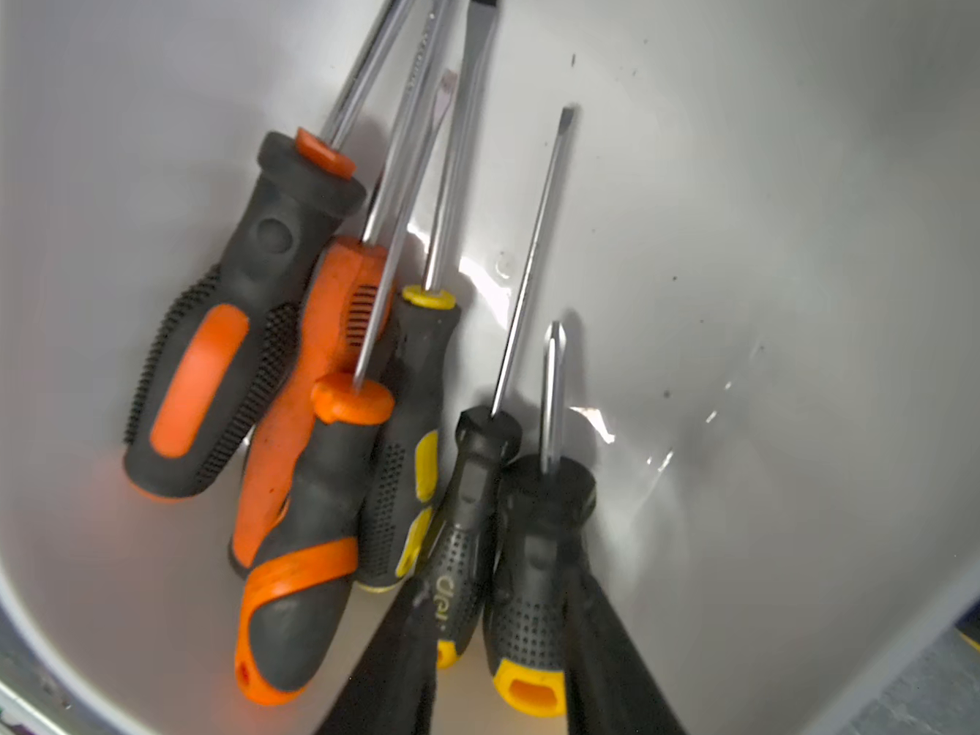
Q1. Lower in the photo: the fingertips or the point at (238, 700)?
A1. the point at (238, 700)

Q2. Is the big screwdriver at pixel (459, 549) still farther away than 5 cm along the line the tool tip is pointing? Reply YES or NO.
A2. NO

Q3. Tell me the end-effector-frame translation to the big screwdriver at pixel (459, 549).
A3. left: 1.0 cm, down: 2.4 cm, forward: 3.5 cm

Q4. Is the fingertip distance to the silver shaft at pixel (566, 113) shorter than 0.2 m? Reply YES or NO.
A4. YES

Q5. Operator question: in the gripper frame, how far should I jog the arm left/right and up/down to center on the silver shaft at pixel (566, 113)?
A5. right: 1.7 cm, up: 7.8 cm

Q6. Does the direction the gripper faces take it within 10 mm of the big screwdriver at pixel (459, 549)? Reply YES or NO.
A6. NO

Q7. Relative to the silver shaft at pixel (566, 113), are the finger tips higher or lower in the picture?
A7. lower

